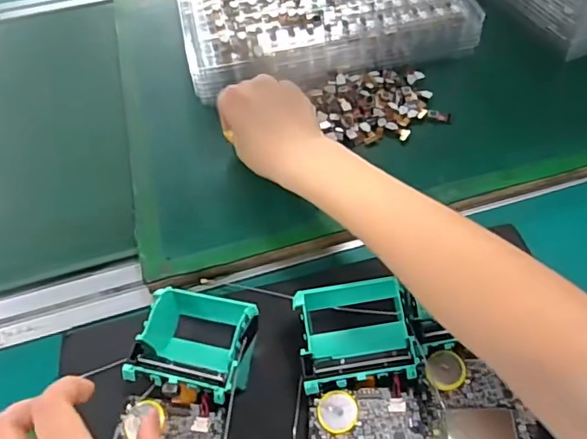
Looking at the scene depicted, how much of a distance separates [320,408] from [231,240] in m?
0.15

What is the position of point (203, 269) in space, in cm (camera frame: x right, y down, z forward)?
(-6.7, 3.7, 40.0)

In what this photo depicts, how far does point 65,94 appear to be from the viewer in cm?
79.8

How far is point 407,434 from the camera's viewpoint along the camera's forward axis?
0.32m

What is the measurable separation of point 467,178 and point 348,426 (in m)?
0.23

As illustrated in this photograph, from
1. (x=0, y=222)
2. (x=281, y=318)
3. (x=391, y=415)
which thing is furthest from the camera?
(x=0, y=222)

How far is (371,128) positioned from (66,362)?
303 mm

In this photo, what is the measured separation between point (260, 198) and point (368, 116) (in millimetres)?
130

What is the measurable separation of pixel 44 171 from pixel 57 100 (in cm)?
10.8

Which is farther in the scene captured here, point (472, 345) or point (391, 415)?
point (391, 415)

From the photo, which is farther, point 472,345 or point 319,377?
point 319,377

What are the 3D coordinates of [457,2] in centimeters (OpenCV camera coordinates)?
(16.5, -21.9, 51.4)

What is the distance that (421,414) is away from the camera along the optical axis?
328 millimetres

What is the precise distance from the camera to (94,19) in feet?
2.54

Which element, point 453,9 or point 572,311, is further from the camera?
point 453,9

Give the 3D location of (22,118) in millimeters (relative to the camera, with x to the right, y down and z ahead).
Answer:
(-396, -149, 779)

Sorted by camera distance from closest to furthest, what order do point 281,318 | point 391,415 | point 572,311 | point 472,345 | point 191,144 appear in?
point 572,311 < point 472,345 < point 391,415 < point 281,318 < point 191,144

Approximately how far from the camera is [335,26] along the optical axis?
0.50m

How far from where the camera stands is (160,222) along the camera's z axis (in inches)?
16.57

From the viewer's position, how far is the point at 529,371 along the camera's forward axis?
251 mm

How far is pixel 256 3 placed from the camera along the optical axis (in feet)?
1.69

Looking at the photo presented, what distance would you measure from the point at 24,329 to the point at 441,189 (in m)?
0.34

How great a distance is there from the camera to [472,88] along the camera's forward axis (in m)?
0.51
